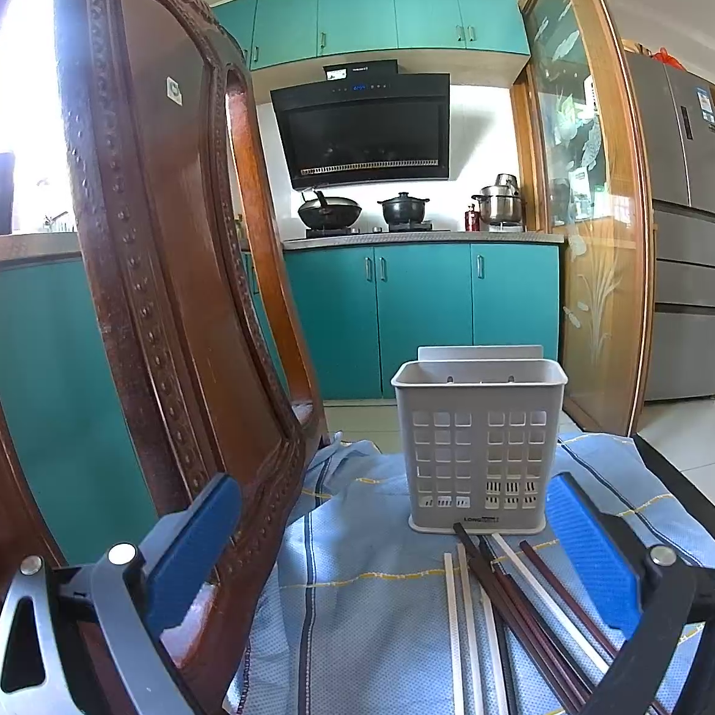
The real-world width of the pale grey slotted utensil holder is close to 13 cm.
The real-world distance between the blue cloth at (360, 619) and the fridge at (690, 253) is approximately 193 cm.
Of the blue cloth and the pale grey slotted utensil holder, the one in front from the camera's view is the blue cloth.
